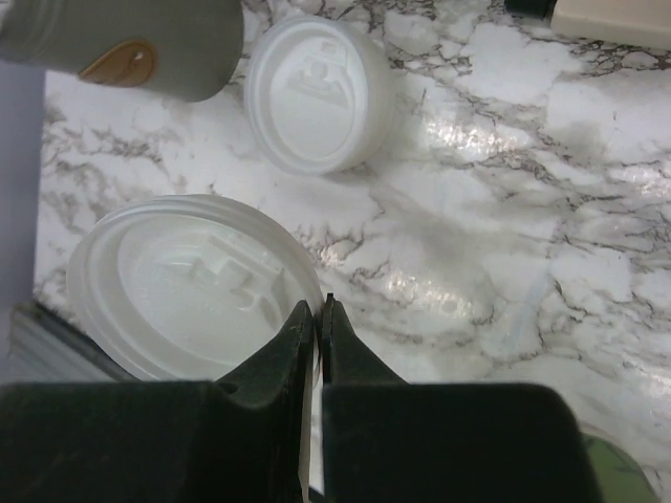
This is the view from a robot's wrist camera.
Q: Measure point (599,92) to point (315,115), straight line. Answer in cm.
A: 16.4
Q: Measure point (369,69) to point (440,322), straight line. Answer in cm.
A: 17.0
Q: Measure point (37,372) to point (48,40), straight line. Answer in cm.
A: 47.8
Q: If I'm looking through this camera, how far away is point (369,69)? Answer in cm.
A: 24.0
Q: Could you estimate how far point (282,252) is from the camera? Answer in cm.
A: 13.3
Q: Work out how far point (599,92) is from the camera's viewpoint. Answer in cm.
A: 22.6
